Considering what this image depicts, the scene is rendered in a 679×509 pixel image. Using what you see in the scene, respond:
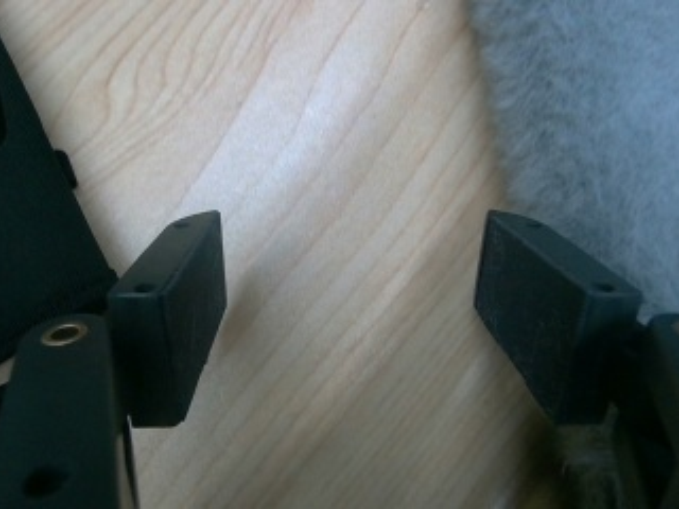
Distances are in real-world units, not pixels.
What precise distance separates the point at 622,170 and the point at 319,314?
0.08m

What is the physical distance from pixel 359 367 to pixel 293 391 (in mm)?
16

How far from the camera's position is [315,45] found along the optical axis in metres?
0.13

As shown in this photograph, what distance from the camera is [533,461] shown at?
0.10 meters

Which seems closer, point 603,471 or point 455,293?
point 603,471

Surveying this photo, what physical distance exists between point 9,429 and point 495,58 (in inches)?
5.34

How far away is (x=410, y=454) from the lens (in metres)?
0.10

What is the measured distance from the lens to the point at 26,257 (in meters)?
0.10

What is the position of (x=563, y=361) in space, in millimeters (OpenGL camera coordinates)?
(35, -17, -74)

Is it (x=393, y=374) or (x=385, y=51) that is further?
(x=385, y=51)

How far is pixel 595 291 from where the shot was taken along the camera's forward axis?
0.228 feet

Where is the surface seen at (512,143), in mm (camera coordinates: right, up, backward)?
(46, 29, -123)

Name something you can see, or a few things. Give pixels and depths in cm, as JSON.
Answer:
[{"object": "grey fleece mitten", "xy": [637, 117], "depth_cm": 10.9}]

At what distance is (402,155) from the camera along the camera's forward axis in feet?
0.40

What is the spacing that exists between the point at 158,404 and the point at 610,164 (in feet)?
0.34

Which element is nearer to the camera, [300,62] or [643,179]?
[643,179]

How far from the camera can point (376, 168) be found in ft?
0.40

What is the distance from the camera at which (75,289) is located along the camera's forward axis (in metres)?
0.10
